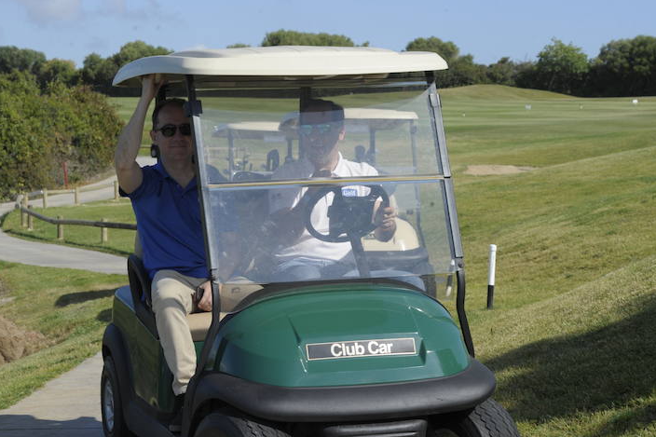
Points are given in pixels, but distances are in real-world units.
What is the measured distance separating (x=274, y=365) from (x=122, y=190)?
1.57m

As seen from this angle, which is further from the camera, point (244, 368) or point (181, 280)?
point (181, 280)

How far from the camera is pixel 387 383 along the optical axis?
3801 millimetres

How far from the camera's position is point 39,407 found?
282 inches

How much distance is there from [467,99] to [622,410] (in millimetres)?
71808

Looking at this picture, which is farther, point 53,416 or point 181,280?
point 53,416

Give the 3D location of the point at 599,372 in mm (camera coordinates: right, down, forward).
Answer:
(1729, 978, 6351)

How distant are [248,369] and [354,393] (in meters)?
0.46

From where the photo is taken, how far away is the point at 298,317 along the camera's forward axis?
3.98 metres

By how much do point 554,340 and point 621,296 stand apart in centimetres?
104

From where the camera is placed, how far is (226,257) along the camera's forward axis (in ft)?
14.0

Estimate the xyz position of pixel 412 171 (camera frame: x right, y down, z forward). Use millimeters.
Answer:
(381, -210, 4516)

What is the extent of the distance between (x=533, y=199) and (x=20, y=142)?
1021 inches

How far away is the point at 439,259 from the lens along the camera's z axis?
4.48 m

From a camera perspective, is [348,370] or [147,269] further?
[147,269]

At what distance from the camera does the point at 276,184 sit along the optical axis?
4.38 meters

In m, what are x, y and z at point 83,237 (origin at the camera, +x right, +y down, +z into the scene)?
(-6.83, 0.52, 27.90)

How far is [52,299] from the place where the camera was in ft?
59.2

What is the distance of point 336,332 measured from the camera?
3.89 metres

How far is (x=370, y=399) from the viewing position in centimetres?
371

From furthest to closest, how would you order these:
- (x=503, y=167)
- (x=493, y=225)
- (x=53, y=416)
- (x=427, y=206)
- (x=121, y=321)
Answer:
(x=503, y=167)
(x=493, y=225)
(x=53, y=416)
(x=121, y=321)
(x=427, y=206)

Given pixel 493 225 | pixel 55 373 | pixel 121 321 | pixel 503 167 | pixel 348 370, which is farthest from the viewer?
pixel 503 167

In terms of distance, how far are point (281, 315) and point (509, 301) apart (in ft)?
26.4
